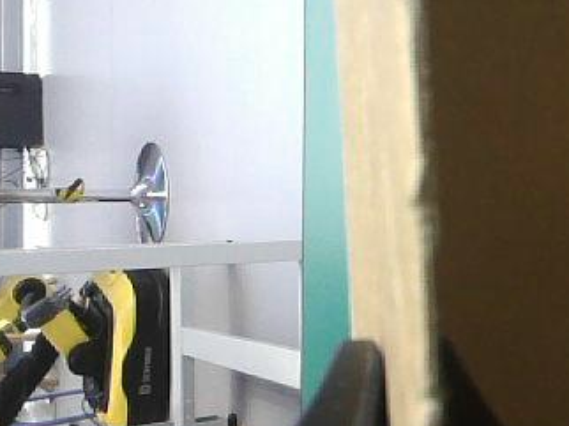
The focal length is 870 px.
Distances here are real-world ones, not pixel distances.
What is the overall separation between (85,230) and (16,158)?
2.421 feet

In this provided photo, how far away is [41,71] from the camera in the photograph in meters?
4.435

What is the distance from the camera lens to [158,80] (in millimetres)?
3137

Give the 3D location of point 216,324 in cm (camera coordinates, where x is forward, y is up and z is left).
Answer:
(255.4, -31.7, 19.0)

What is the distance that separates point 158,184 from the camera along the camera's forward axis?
3108 mm

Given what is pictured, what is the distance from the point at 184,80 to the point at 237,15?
0.420 meters

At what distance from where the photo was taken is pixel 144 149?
10.650 ft

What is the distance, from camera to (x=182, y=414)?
2.634 metres

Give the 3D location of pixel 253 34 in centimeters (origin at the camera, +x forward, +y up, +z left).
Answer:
(248.8, 50.8, 8.7)

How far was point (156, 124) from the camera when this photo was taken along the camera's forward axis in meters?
3.148

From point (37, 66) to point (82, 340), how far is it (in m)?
2.091

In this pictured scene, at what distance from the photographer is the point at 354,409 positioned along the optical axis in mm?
96

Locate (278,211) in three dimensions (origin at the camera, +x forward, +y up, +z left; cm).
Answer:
(235.3, 0.5, 1.6)

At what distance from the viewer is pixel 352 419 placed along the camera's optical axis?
94mm

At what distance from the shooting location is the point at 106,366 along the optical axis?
8.794ft
